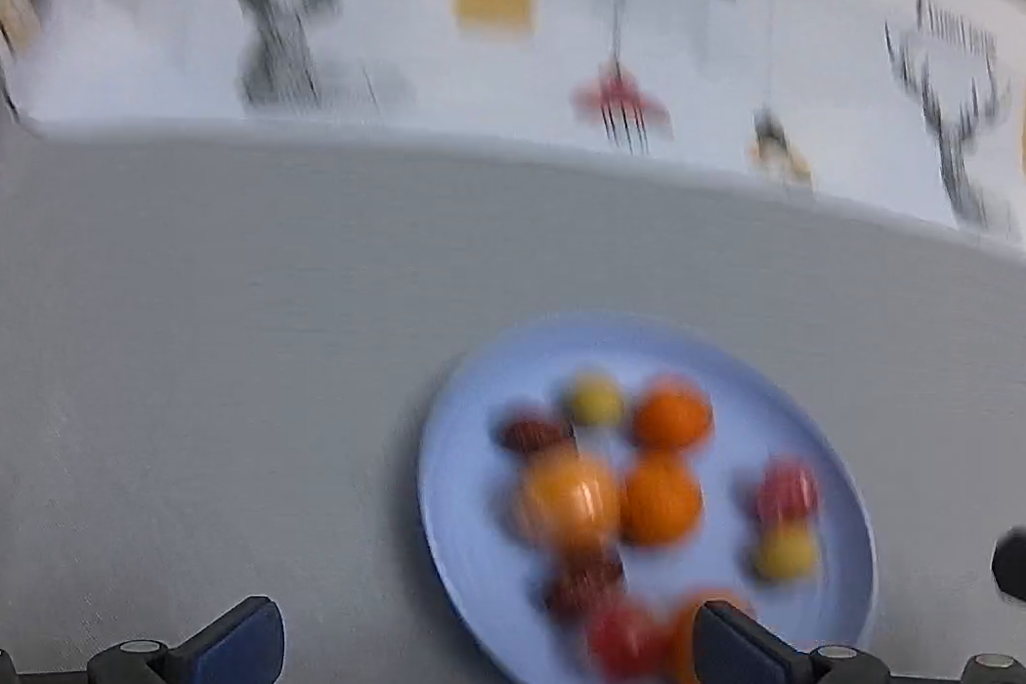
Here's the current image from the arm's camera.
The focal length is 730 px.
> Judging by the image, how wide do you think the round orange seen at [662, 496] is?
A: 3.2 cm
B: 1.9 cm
A
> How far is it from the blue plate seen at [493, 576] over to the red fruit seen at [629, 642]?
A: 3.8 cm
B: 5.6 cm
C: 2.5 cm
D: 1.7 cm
B
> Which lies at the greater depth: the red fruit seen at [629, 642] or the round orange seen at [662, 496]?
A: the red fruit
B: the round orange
B
